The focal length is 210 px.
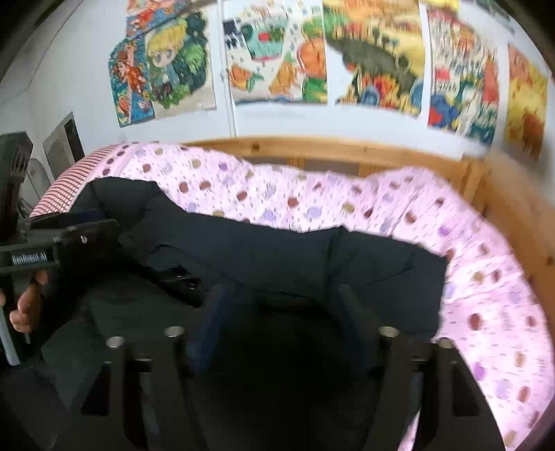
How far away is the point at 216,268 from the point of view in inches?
7.12

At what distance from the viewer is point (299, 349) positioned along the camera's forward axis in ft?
0.48

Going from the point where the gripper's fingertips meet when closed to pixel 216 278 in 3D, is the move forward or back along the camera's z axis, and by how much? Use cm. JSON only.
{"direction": "forward", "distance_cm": 4.7}

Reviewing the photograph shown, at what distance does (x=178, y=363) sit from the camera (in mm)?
57

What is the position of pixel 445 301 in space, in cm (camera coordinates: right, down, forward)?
(17.6, 7.2, 16.7)

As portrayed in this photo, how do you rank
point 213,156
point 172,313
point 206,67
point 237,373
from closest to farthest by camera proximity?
1. point 237,373
2. point 172,313
3. point 213,156
4. point 206,67

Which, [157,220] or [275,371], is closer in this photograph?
[275,371]

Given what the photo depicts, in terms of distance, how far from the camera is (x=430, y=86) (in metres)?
0.35

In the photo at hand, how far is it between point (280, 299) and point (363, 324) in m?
0.10

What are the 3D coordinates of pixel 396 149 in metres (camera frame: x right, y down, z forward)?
(0.296, -0.211, 0.449)

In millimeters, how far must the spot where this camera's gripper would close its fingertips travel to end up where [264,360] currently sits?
58

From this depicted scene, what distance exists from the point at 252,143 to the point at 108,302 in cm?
50.4

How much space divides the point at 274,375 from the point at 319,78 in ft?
1.94

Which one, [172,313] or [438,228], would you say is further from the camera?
[438,228]

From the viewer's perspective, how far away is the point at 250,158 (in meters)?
0.56

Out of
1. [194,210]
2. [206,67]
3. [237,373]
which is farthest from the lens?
[206,67]

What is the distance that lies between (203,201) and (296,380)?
27.9cm

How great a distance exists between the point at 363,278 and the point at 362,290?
0.039 feet

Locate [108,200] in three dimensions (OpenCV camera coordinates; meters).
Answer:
(-0.256, -0.050, 0.243)

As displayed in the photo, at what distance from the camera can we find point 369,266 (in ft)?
0.61

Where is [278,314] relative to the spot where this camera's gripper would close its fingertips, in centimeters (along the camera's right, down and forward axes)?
(-0.2, 3.1, 4.2)

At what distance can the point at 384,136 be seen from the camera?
0.49 metres

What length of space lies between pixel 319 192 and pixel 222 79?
0.47m

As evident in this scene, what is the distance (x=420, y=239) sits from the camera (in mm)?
228

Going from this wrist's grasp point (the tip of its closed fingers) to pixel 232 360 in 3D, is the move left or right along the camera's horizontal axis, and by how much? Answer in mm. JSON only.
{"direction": "left", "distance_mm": 34}

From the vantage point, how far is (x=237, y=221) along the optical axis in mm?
225

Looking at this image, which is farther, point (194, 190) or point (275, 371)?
point (194, 190)
